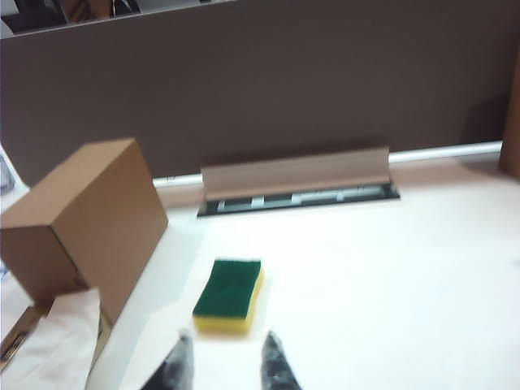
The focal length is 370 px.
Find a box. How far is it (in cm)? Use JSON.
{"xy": [85, 223], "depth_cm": 45.6}
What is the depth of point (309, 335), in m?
0.437
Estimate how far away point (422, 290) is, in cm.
47.1
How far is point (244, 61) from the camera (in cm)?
66.1
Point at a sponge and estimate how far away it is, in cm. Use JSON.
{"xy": [229, 295], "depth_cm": 47.4}
